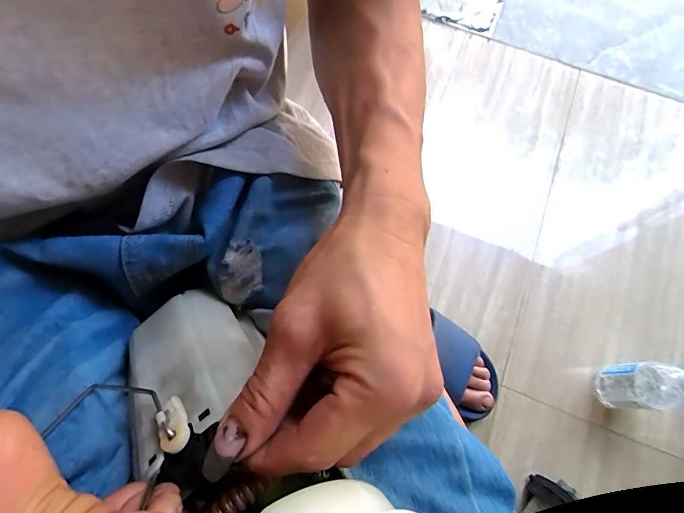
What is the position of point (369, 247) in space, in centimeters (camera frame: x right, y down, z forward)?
(1.2, -0.4, 18.0)

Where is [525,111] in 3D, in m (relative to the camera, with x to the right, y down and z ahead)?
(0.357, -0.283, 0.799)

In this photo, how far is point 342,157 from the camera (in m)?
0.236

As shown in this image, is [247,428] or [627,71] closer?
[247,428]

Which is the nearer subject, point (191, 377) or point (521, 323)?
point (191, 377)

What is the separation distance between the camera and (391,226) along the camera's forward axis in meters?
0.189

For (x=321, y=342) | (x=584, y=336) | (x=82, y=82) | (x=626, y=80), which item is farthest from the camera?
(x=626, y=80)

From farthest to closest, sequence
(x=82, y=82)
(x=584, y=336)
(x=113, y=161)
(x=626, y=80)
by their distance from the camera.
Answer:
(x=626, y=80) → (x=584, y=336) → (x=113, y=161) → (x=82, y=82)

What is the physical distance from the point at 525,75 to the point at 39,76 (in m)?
0.869

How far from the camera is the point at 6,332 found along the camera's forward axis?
0.740 feet

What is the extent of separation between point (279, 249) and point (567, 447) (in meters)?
0.572

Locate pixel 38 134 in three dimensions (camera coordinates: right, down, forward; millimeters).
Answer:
(-157, -63, 197)

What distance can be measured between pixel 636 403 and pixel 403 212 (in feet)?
1.800

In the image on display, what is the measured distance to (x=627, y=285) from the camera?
2.206 ft

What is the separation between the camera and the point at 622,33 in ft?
2.772

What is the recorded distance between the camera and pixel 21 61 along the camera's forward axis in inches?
6.96

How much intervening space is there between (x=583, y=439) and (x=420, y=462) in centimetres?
49.9

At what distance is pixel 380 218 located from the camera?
189mm

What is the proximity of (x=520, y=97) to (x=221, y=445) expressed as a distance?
2.834ft

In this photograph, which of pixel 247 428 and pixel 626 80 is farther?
pixel 626 80

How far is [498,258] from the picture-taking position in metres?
0.676

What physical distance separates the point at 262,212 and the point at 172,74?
98mm

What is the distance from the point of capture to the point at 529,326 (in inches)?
26.00
